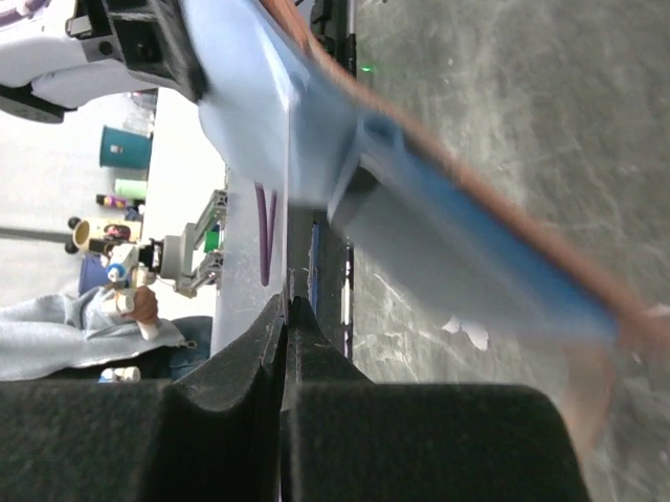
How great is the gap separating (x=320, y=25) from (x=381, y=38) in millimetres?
107

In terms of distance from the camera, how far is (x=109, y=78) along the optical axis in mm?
418

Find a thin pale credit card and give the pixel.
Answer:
(286,241)

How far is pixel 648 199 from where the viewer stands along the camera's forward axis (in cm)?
15.5

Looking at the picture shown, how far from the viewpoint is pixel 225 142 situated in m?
0.150

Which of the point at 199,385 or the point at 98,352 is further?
the point at 98,352

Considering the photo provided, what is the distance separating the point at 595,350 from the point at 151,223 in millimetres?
2602

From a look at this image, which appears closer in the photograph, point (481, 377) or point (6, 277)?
point (481, 377)

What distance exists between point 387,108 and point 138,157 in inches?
103.75

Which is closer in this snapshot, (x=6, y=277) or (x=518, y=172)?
(x=518, y=172)

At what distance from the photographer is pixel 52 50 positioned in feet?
1.177

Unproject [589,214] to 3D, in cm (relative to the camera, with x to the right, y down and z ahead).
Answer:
(9.4, -1.3, 17.3)

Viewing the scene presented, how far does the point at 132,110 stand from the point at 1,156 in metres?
0.765

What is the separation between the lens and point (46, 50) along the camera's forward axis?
36.0 cm

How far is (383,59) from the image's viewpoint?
0.340 metres

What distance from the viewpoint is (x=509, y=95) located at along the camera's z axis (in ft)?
0.714

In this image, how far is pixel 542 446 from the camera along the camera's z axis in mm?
31

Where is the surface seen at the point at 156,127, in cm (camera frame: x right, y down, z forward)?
(-105.1, -72.9, 259.6)
